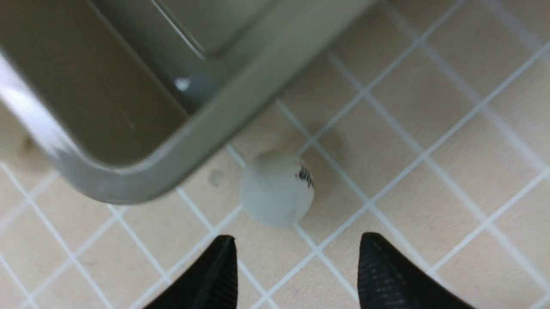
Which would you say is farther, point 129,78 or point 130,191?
point 129,78

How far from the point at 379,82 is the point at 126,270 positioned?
0.605ft

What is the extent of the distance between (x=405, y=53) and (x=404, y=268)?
153mm

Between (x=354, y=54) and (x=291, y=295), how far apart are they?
0.458 ft

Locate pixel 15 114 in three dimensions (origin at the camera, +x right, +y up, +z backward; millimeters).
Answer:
(-100, 18, -146)

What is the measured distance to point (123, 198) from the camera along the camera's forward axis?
0.14 m

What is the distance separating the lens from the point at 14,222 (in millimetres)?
248

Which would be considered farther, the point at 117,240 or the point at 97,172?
the point at 117,240

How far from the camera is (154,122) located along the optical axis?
20.2 centimetres

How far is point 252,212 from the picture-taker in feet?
0.64

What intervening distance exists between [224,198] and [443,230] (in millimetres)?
123

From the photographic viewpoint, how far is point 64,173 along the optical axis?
5.65 inches

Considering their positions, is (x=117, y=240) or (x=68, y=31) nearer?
(x=68, y=31)

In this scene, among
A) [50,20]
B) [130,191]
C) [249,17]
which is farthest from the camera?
[249,17]

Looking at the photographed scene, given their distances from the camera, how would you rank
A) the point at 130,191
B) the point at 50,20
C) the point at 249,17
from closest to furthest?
the point at 130,191 → the point at 50,20 → the point at 249,17

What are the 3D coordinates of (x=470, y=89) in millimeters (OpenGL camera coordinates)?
(99, 39, -208)

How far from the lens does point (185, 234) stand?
231 millimetres

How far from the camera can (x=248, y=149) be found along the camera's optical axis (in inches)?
8.90

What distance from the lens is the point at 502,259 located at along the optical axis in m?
0.20

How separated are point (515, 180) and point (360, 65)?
4.01 inches

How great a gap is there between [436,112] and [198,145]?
13.6cm

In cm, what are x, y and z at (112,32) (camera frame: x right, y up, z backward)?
(-10.2, 7.7, -23.4)

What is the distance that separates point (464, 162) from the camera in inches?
8.21
